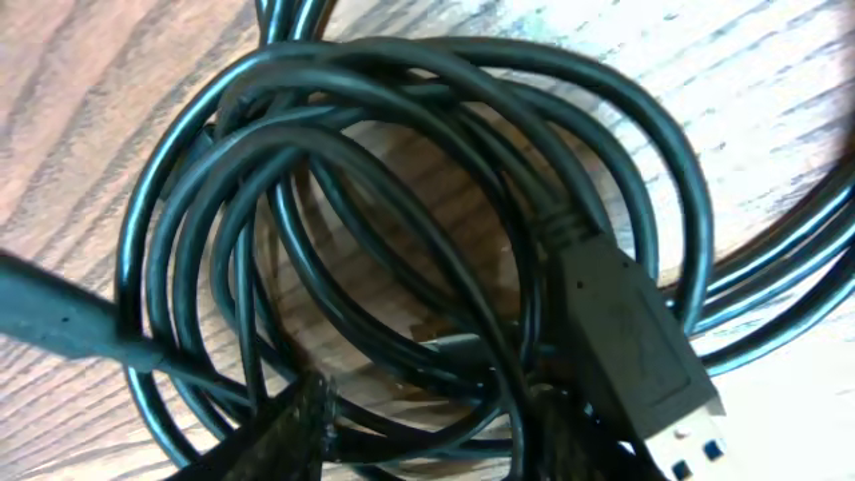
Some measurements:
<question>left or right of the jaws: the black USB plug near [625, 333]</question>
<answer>right</answer>
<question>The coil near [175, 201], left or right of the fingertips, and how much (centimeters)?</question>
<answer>5.2cm left</answer>
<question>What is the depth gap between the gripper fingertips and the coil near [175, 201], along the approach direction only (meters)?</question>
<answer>approximately 0.014m</answer>
